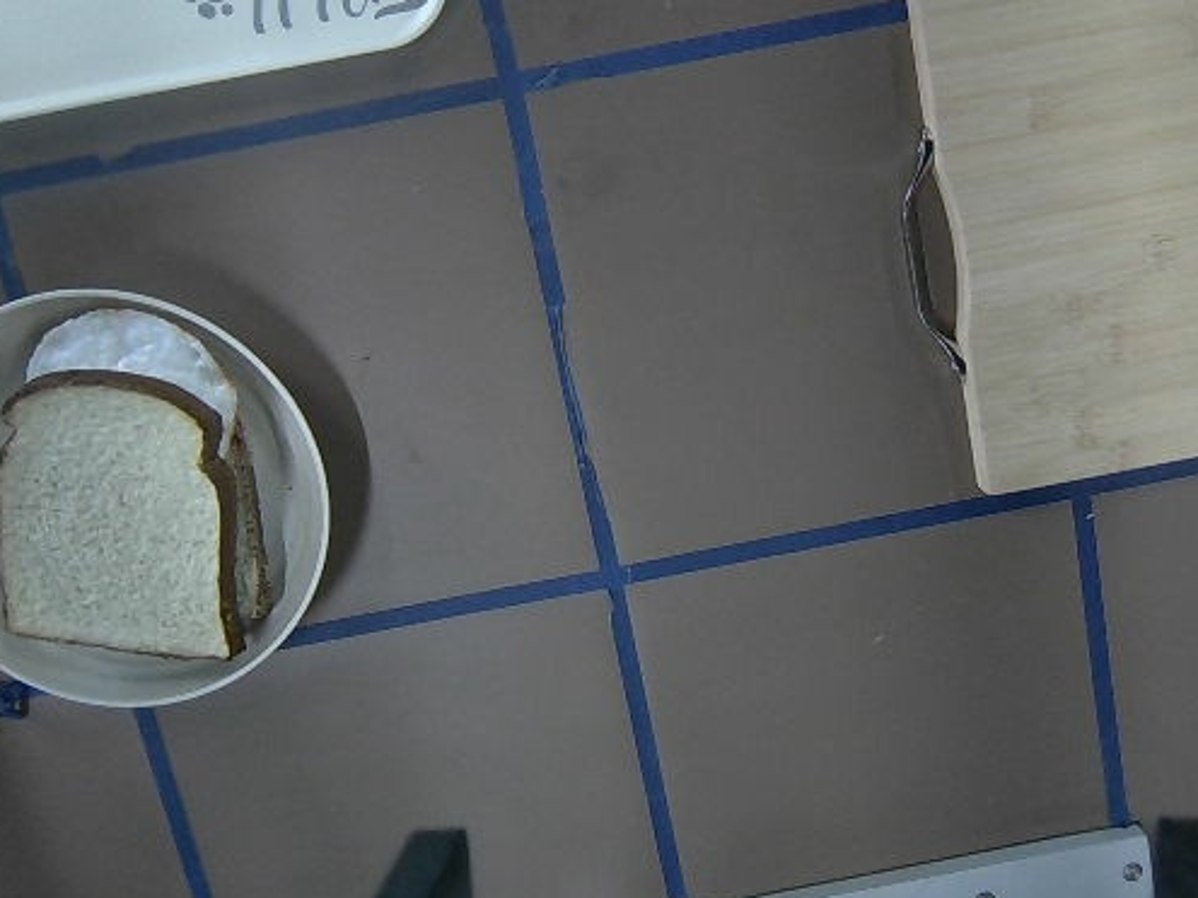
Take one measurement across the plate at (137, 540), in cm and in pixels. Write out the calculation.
Actual size ≈ 19.5 cm
Edges: (137, 295), (137, 706)
Size in pixels = 706 − 295 = 411 px
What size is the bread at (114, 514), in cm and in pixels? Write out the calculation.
Actual size ≈ 10.7 cm
Edges: (1, 514), (240, 514)
Size in pixels = 240 − 1 = 239 px
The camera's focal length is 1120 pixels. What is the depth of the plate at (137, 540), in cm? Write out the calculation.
Distance from the camera = focal length × actual size / size in pixels = 1120 × 19.5 / 411 = 53.1 cm
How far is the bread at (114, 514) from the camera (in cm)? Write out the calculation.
Distance from the camera = focal length × actual size / size in pixels = 1120 × 10.7 / 239 = 50.1 cm
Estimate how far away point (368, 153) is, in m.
0.52
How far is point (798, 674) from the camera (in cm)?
57.4
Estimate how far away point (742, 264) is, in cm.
53.2
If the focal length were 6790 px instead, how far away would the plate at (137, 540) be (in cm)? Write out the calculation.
Distance from the camera = focal length × actual size / size in pixels = 6790 × 19.5 / 411 = 322.2 cm
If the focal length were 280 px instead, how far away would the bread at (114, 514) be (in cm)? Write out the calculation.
Distance from the camera = focal length × actual size / size in pixels = 280 × 10.7 / 239 = 12.5 cm
